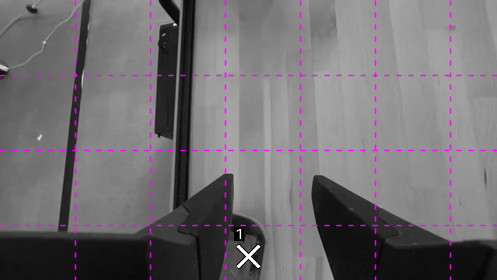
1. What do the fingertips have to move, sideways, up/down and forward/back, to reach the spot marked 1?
1.4 centimeters to the left, 25.2 centimeters down, 21.9 centimeters forward
